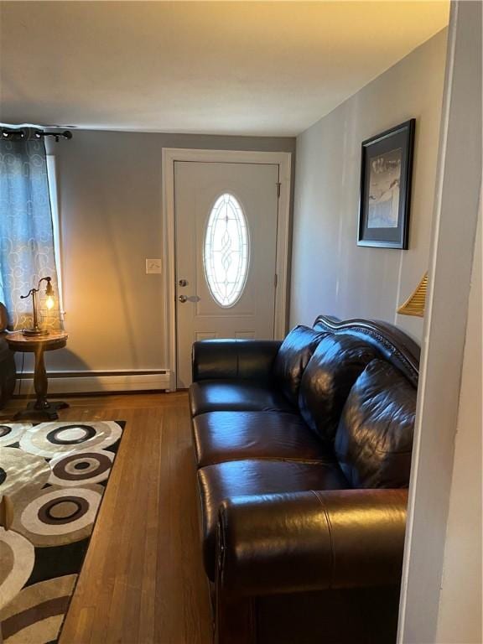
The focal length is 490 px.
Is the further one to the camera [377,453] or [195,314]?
[195,314]

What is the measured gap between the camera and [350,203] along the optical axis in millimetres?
2949

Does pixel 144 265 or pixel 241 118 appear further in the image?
pixel 144 265

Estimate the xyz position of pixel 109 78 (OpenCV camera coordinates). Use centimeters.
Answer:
(-71, -130, 262)

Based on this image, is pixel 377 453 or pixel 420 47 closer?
pixel 377 453

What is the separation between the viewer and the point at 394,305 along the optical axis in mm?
2393

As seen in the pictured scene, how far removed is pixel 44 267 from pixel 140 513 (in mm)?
2335

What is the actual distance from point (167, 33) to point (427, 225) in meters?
1.35

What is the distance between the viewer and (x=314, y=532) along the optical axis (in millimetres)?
1318

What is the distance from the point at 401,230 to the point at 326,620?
163 centimetres

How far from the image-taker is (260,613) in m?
1.39

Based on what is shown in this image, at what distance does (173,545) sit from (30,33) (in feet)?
7.62

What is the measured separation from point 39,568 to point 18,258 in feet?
8.53

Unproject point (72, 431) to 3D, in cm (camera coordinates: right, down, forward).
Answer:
(-120, 78, 347)

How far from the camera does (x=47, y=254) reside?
157 inches

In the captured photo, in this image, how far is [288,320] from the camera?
4484 millimetres

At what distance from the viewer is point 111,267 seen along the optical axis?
4.19 metres

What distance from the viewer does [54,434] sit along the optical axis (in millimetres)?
3410

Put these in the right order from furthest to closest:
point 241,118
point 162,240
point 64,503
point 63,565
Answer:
point 162,240 > point 241,118 > point 64,503 > point 63,565

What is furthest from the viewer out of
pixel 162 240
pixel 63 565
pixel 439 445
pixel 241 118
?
pixel 162 240

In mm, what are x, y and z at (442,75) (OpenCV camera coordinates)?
(804, -989, 1960)

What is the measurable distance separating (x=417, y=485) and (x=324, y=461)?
4.82ft

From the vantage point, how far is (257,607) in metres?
1.38
